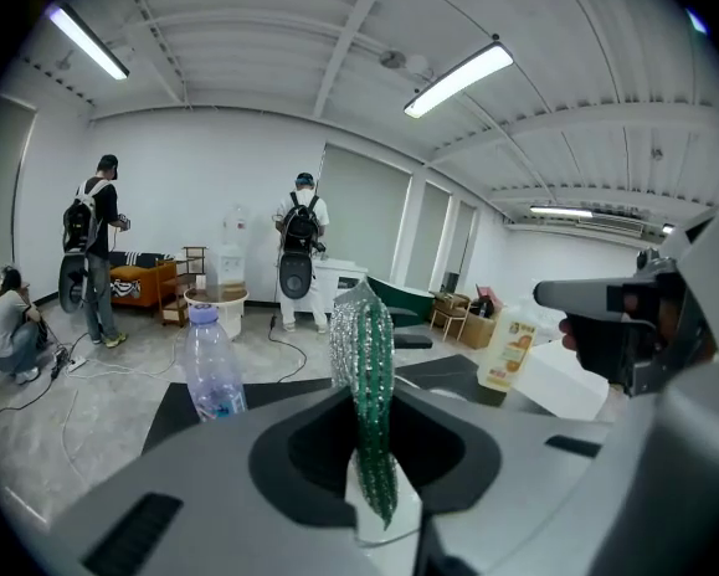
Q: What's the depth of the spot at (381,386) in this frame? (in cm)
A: Approximately 8.7 cm.
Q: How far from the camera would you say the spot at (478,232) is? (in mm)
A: It's about 3634 mm away.
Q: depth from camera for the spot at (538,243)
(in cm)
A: Roughly 325.4 cm from the viewpoint.
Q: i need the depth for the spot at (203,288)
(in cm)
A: Roughly 149.1 cm from the viewpoint.
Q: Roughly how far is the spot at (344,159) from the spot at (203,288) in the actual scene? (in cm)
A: That's roughly 248.5 cm.
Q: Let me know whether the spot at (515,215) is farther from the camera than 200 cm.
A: yes
